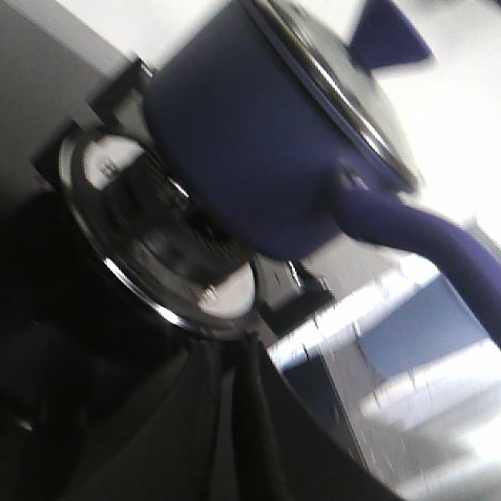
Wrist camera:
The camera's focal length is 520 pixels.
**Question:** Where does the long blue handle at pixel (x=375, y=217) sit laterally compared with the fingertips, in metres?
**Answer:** 0.061 metres right.

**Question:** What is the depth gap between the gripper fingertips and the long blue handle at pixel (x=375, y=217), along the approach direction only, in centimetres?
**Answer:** 10.3 centimetres.

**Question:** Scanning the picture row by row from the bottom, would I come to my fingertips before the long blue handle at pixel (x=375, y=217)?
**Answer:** Yes.

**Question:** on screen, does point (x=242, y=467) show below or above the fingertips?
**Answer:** Below.

